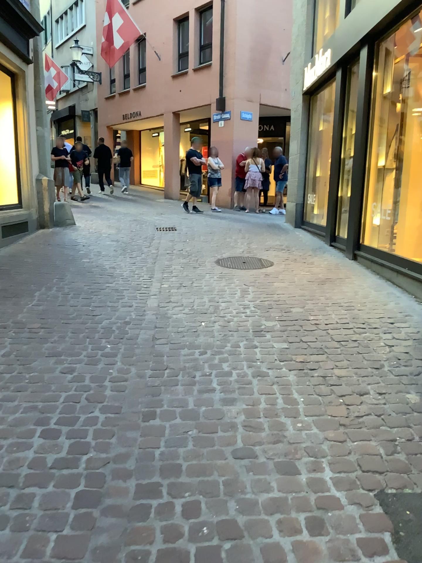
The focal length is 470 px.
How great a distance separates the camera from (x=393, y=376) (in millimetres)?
2725

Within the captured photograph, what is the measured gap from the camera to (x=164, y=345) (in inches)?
125

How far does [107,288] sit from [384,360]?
2.60 metres

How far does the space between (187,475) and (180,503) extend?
0.52ft

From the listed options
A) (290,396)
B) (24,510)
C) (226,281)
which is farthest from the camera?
(226,281)

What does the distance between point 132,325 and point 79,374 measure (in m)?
0.85

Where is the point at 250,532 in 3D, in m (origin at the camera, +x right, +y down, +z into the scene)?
(0.14, 0.87, 1.58)

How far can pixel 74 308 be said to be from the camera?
3.85 meters

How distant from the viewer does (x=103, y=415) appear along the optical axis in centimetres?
228

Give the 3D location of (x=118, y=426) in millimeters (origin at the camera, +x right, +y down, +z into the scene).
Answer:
(-429, 709, 2195)

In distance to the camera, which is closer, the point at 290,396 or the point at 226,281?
the point at 290,396

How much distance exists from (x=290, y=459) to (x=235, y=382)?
74cm

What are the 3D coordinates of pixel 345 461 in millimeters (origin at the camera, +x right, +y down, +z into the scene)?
(562, 777, 1950)

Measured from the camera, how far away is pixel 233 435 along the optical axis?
7.00ft

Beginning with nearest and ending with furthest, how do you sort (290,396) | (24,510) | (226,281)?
(24,510) → (290,396) → (226,281)

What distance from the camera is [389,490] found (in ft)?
5.88

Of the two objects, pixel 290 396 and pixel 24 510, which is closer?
pixel 24 510

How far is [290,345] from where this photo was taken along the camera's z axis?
10.4 feet

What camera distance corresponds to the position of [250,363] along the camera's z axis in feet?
9.57

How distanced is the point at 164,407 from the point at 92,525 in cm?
82

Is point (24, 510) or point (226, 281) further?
point (226, 281)

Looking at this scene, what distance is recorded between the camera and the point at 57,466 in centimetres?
190

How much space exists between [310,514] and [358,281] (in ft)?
11.0
